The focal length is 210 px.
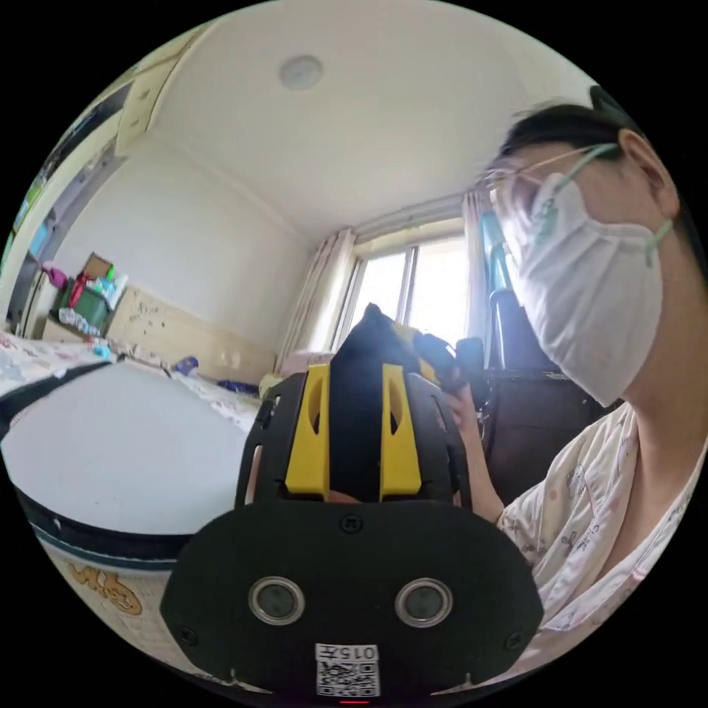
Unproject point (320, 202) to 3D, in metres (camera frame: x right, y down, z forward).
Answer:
(-0.579, -2.553, 2.775)

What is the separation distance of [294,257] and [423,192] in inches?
97.96

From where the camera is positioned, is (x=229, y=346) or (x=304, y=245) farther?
(x=304, y=245)

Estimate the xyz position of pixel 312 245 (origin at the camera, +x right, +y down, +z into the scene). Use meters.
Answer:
(-0.868, -2.270, 3.707)

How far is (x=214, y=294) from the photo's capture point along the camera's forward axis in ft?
8.190

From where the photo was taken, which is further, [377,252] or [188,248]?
[377,252]

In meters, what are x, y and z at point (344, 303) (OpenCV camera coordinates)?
(-0.189, -0.887, 3.212)

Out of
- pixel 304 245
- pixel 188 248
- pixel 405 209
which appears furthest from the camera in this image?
pixel 304 245

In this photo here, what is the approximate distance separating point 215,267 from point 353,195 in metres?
2.349

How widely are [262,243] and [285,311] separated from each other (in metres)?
1.271

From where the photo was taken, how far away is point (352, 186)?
2474mm

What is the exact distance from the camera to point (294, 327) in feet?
9.922

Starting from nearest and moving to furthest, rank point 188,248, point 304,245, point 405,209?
1. point 188,248
2. point 405,209
3. point 304,245

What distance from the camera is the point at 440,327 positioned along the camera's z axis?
7.265ft

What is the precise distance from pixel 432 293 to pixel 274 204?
2.975 m

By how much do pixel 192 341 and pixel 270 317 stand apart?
1365 millimetres

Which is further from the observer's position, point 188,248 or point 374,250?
point 374,250

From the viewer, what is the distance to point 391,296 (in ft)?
9.267

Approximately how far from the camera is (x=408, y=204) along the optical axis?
2.660m

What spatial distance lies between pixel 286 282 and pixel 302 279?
1.123 ft

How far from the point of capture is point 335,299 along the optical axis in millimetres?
2997

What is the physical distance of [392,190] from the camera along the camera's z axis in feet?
8.075

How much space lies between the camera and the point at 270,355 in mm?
3249
